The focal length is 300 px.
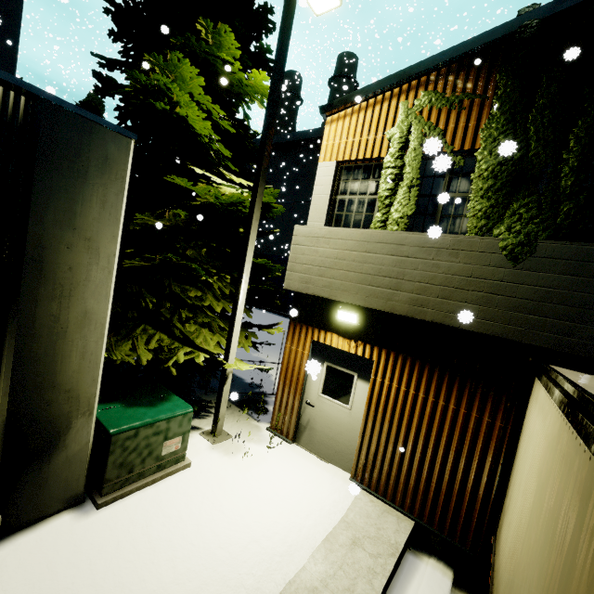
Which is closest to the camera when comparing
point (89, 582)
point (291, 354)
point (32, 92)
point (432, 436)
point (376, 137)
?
point (32, 92)

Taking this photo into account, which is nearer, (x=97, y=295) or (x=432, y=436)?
(x=97, y=295)

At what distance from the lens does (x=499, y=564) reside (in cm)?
344

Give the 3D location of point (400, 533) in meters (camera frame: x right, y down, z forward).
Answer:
(1.71, 3.91, 4.91)

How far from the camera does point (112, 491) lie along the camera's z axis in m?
4.38

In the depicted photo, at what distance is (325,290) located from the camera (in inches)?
250

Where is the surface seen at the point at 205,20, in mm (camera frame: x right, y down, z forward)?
(-1837, -5549, 5969)

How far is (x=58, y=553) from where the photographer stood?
11.5 ft

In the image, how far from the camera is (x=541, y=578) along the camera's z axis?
1.74 m

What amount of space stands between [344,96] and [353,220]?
2.63 meters

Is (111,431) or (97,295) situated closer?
(97,295)

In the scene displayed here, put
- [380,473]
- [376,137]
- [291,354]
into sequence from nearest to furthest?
[380,473] → [376,137] → [291,354]

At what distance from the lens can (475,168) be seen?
4.83 meters

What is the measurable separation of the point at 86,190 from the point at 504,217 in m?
5.82

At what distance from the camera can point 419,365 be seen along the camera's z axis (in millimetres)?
5340

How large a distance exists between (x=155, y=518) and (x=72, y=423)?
5.80ft

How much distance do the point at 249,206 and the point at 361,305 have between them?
3038mm

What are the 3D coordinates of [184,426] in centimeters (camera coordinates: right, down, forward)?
(-197, 226, 518)

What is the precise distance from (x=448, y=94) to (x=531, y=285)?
11.9 feet

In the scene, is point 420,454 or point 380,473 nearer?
point 420,454

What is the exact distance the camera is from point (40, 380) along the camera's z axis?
357cm

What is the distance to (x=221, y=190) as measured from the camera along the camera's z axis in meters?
6.96

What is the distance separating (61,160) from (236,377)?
827 centimetres
